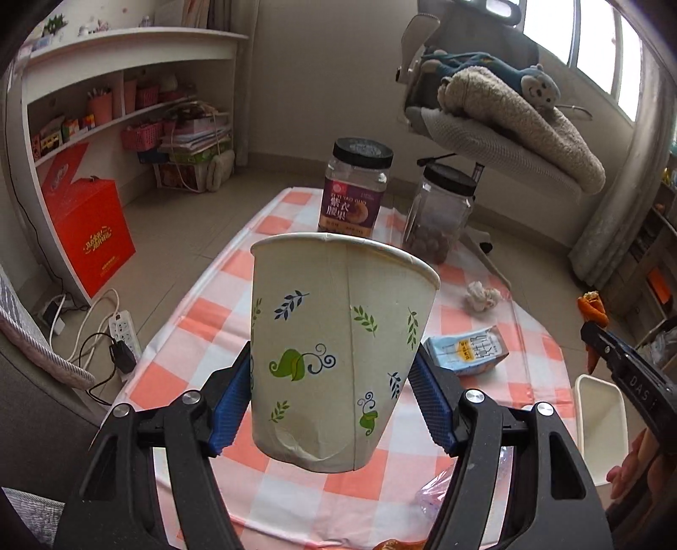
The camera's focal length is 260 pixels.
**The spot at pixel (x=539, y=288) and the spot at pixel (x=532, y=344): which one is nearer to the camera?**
The spot at pixel (x=532, y=344).

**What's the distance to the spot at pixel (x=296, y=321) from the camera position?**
8.1 cm.

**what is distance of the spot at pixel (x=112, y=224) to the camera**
58.9 cm.

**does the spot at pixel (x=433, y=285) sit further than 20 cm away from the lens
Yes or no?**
No.

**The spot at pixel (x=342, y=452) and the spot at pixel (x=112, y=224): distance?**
89.8 cm.

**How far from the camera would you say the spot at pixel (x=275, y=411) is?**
7.9 cm.

